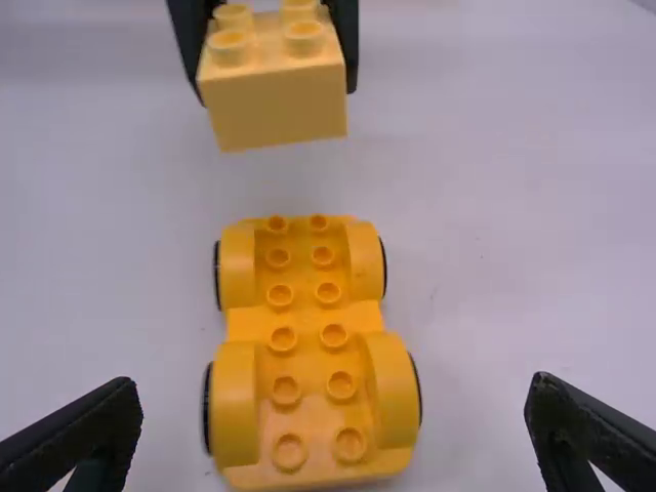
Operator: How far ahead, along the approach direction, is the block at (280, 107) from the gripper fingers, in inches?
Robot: Approximately 1.0 in.
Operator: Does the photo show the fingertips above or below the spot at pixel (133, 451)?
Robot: The fingertips appear above the spot at pixel (133, 451) in the photo.
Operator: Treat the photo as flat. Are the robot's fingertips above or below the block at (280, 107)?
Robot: The robot's fingertips appear below the block at (280, 107) in the photo.
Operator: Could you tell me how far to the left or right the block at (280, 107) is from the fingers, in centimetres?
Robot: 1.2 cm to the left to line up with the block at (280, 107).
